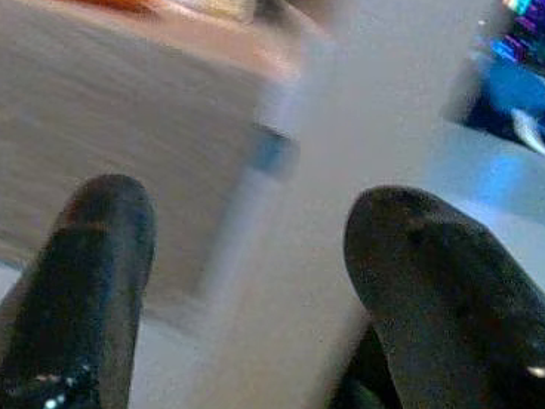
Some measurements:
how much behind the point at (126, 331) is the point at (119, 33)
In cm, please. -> 29.6 cm
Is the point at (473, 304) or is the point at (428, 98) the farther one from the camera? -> the point at (428, 98)
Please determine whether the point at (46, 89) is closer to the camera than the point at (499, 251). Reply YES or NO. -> NO
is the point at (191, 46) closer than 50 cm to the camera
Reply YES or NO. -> YES
